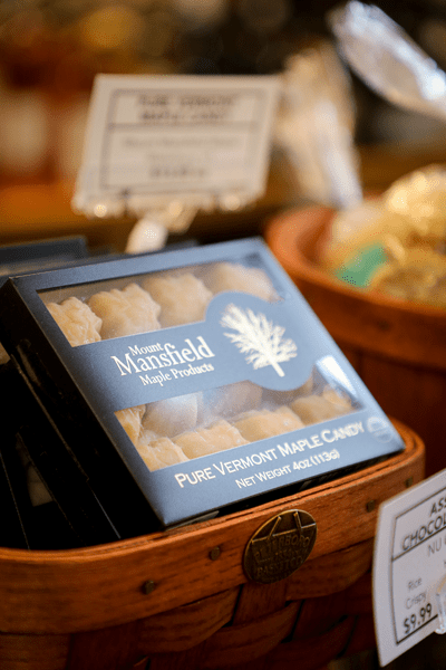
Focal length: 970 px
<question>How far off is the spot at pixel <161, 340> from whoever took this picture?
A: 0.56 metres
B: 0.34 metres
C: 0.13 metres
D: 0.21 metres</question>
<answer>B</answer>
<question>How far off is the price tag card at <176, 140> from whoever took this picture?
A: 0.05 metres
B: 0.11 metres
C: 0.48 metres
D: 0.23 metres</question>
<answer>C</answer>
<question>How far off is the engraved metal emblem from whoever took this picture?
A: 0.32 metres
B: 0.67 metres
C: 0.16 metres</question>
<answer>A</answer>
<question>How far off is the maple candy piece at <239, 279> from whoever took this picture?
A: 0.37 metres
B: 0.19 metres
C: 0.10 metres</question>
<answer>A</answer>
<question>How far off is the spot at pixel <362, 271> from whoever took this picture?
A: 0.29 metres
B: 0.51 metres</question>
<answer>B</answer>
